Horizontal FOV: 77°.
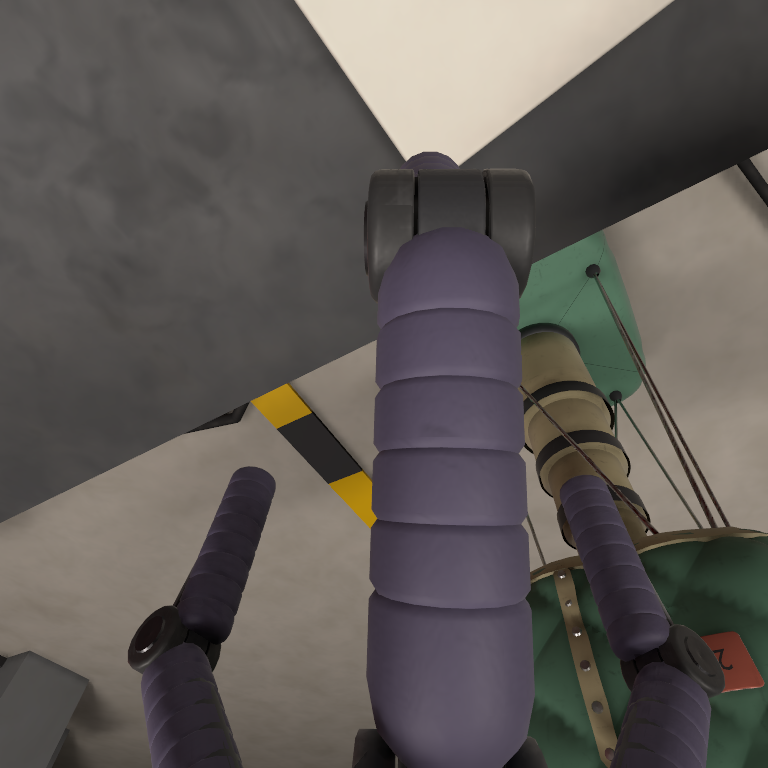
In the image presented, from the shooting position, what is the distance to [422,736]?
3.4 cm

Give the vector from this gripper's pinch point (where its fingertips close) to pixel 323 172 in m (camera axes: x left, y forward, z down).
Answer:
(0.040, 0.110, -0.113)

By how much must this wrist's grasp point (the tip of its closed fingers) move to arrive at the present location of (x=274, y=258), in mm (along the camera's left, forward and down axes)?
(71, 138, -77)

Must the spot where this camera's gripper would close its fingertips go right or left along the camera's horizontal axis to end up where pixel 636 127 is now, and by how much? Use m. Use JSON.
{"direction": "right", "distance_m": 0.108}

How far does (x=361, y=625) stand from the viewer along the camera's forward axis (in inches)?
89.33

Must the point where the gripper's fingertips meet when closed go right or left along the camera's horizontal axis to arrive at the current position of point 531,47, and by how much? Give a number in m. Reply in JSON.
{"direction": "right", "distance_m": 0.052}

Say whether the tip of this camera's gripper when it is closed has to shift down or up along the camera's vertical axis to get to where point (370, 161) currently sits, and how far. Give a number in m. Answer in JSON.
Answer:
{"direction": "up", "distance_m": 0.117}

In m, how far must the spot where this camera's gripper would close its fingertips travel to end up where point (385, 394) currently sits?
0.089

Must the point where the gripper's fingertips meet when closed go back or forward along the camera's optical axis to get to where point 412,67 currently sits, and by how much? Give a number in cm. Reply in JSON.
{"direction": "forward", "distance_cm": 7.5}

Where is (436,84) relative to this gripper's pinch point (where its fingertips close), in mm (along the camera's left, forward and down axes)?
(-13, 79, -138)

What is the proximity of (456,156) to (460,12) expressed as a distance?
5.4cm

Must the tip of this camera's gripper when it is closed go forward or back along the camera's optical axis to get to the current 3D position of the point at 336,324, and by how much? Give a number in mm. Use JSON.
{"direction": "forward", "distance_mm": 162}

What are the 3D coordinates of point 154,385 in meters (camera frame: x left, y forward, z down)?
(0.157, 0.327, 0.001)

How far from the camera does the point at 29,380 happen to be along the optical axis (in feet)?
1.083

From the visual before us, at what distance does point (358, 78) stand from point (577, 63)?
9.3 centimetres

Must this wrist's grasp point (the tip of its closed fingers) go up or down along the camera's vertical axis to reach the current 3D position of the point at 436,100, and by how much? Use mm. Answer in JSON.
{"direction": "up", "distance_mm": 133}

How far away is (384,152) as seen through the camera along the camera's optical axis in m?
0.234

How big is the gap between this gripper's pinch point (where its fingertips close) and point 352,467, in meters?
1.507

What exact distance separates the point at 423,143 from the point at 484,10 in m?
0.054

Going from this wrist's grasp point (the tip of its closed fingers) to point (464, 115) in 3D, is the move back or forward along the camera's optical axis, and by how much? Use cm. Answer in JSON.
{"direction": "forward", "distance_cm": 8.5}
